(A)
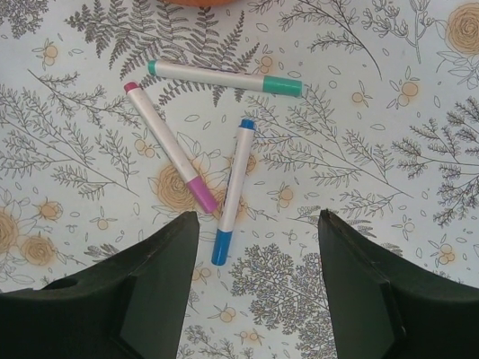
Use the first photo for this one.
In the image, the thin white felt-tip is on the left.
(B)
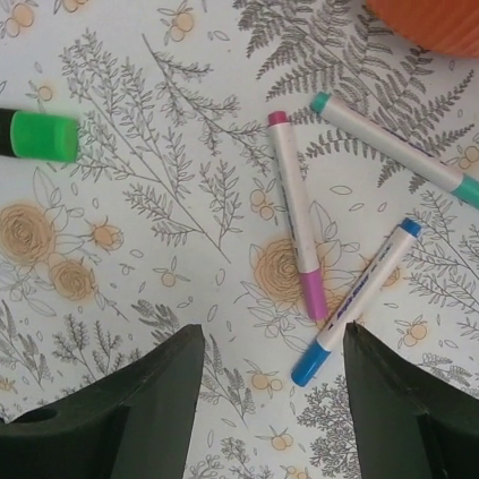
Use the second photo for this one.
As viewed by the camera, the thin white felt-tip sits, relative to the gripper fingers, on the right.
